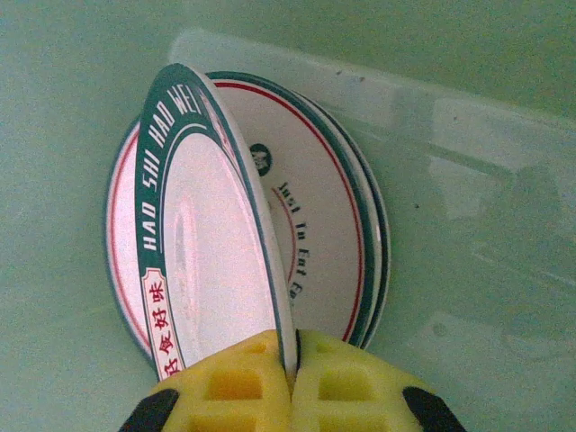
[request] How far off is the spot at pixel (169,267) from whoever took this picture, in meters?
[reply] Estimated at 0.197m.
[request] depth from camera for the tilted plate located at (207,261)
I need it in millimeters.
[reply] I'd say 168mm.
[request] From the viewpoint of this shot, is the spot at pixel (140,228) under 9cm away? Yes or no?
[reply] No.
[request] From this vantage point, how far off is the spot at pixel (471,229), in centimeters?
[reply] 15.3cm, roughly.
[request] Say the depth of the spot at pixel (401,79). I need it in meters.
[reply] 0.164m, roughly.
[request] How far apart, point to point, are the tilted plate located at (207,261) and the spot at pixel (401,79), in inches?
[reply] Looks like 4.9in.
